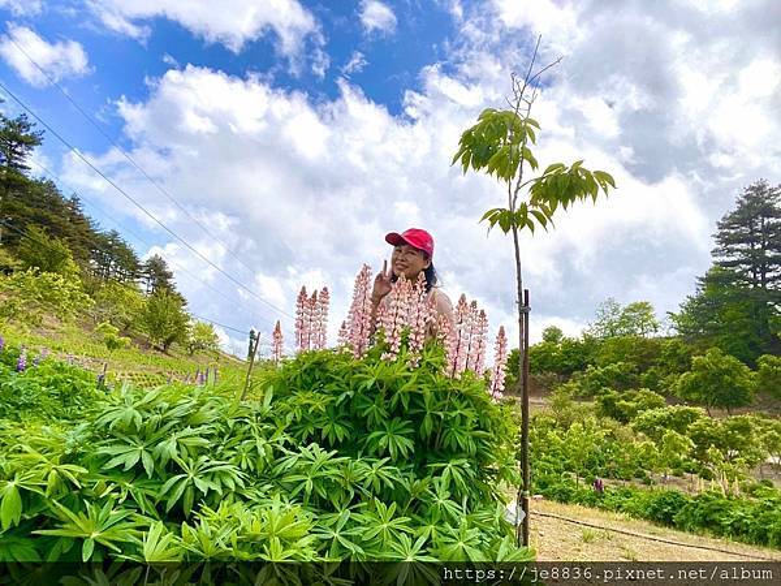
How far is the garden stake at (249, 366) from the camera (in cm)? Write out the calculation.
Edges: (257, 331), (243, 400)
True size: about 32.6 cm
Size in pixels = sqrt((257 - 243)^2 + (400 - 331)^2) = 70 px
Focal length: about 540 px
Distance = focal length * true size / size in pixels = 540 * 32.6 / 70 = 251.5 cm
